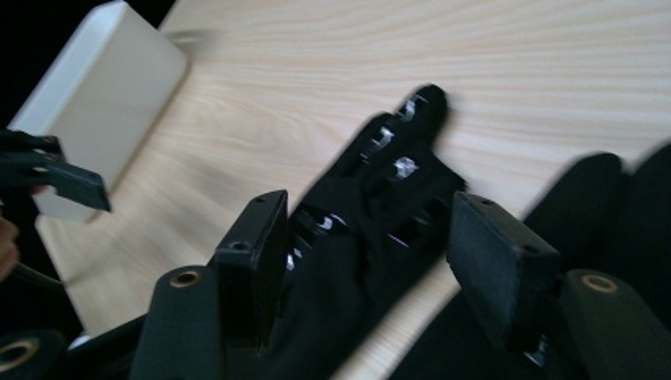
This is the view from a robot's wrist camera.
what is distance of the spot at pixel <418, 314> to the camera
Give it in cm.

16.5 centimetres, roughly.

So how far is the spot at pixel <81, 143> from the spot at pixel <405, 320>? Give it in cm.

~41.2 centimetres

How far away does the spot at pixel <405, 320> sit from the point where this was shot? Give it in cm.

I'd estimate 16.7 centimetres.

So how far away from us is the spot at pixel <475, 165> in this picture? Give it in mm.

It's 181 millimetres away.

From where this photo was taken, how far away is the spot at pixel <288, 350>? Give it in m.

Depth: 0.176 metres.

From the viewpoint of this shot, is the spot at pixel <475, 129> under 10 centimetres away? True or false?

False.

